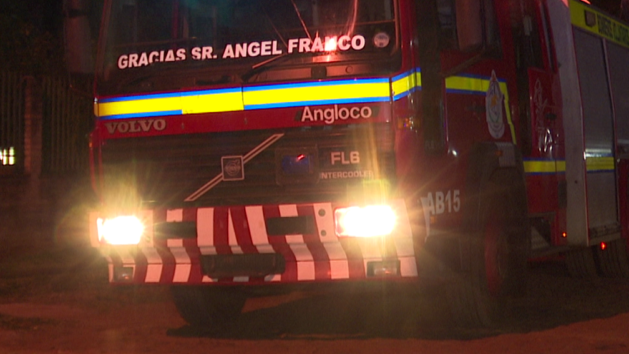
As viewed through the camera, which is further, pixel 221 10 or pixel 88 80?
pixel 88 80

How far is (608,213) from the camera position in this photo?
12387mm

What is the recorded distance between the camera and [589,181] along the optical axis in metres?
11.6

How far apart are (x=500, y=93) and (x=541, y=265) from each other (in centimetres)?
636

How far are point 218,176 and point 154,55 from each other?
1068mm

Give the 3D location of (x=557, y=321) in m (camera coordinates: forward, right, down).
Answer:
(10.04, 2.09, 1.25)

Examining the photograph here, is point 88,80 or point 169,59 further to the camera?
point 88,80

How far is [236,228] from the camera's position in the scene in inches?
339

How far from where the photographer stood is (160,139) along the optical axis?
884 centimetres

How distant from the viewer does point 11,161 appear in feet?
55.8

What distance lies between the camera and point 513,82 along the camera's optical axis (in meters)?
10.0

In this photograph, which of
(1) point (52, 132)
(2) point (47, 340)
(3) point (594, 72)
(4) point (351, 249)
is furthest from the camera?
(1) point (52, 132)

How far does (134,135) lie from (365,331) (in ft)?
8.19

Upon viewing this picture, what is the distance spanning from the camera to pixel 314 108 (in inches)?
326

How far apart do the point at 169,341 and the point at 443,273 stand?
7.96ft

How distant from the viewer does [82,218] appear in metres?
18.2

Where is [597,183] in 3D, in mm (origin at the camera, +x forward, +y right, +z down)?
(11942, 2916, 75)

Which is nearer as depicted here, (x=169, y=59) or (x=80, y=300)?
(x=169, y=59)

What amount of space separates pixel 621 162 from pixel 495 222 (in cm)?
388

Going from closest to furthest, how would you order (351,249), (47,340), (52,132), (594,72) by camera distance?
(351,249)
(47,340)
(594,72)
(52,132)

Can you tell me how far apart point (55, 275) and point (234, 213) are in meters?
6.96

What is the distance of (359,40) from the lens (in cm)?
829

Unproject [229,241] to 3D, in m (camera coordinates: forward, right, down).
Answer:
(8.65, -0.61, 0.47)
